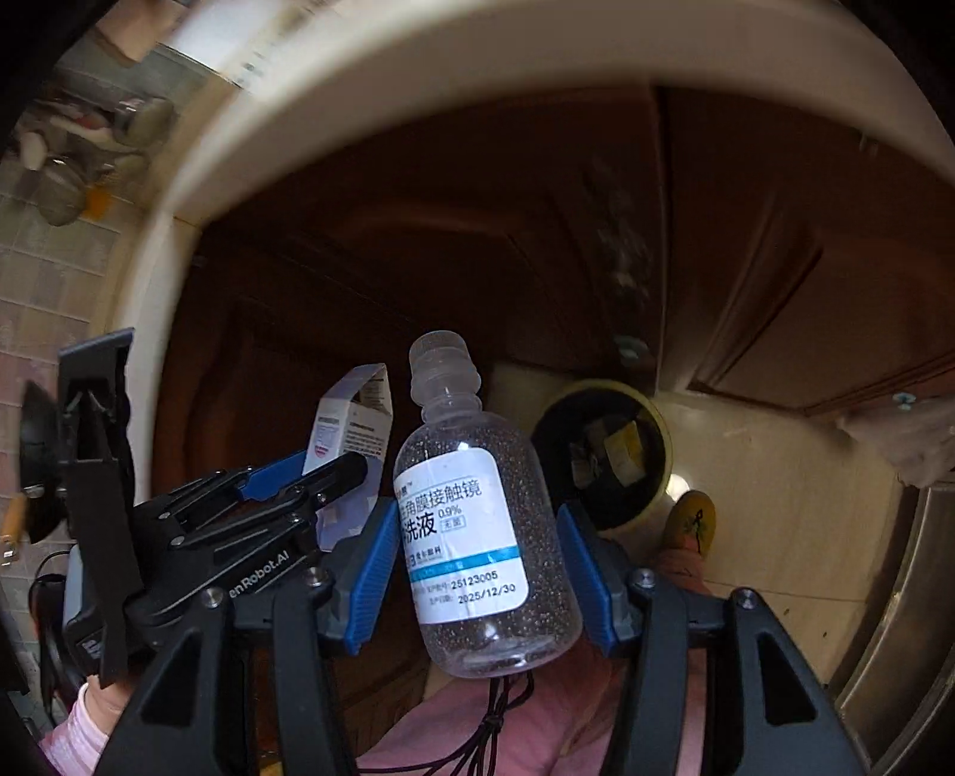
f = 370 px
The image puts the small white plastic bottle at (495,604) at a depth of 88 millimetres.
The real-world width of the small white plastic bottle at (495,604) is close to 46 millimetres.
